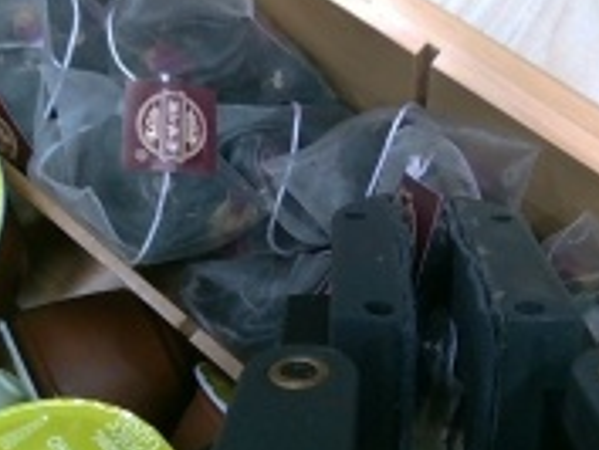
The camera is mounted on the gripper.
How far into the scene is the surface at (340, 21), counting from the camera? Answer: around 0.154 metres
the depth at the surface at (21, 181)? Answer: around 0.146 metres
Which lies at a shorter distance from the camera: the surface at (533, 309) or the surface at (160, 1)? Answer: the surface at (533, 309)
